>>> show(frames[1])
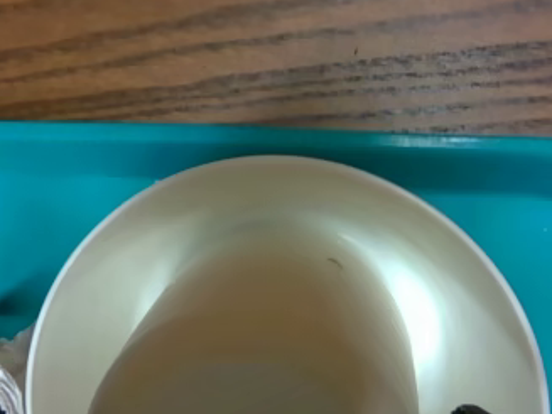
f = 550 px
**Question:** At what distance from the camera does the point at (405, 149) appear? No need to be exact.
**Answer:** Around 6 inches.

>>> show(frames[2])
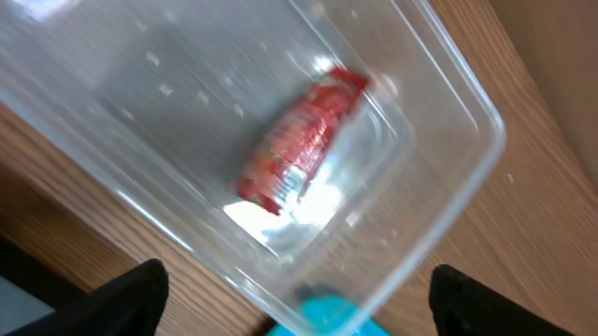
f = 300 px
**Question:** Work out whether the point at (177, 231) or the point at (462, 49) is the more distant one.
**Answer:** The point at (462, 49).

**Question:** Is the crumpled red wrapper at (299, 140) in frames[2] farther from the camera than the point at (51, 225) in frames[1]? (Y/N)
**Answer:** Y.

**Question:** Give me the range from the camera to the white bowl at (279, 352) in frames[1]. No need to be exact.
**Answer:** Around 3 inches.

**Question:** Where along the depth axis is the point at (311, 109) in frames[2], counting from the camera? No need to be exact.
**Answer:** Around 9 inches.

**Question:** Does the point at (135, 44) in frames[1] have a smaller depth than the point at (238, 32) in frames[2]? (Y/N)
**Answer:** Y.

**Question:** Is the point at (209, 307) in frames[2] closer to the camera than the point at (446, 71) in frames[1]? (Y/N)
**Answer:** N.

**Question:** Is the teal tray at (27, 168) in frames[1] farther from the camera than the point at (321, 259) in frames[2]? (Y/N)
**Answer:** N.

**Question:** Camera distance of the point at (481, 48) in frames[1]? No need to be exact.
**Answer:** Around 7 inches.

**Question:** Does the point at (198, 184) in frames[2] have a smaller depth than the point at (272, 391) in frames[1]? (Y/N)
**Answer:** N.

